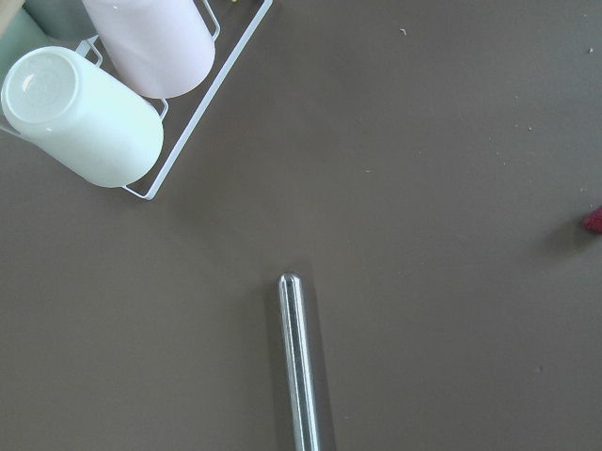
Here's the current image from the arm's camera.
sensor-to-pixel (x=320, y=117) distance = 41 cm
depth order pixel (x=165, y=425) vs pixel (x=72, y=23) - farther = pixel (x=165, y=425)
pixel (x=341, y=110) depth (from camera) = 41 cm
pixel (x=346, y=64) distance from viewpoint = 42 cm
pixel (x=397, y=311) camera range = 40 cm
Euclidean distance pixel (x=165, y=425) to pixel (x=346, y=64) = 37 cm
